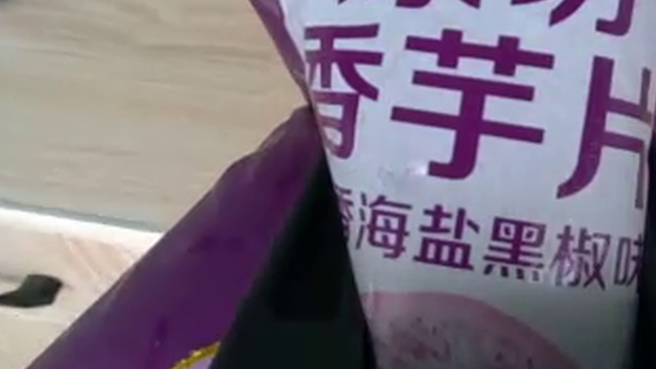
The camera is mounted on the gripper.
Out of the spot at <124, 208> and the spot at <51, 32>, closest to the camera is the spot at <124, 208>.
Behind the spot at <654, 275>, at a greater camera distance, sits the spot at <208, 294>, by 4 centimeters.
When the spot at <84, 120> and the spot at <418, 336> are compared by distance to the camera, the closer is the spot at <418, 336>.
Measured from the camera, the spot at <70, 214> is 34 centimeters away.
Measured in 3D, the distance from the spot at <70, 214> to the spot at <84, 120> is 5 centimeters.
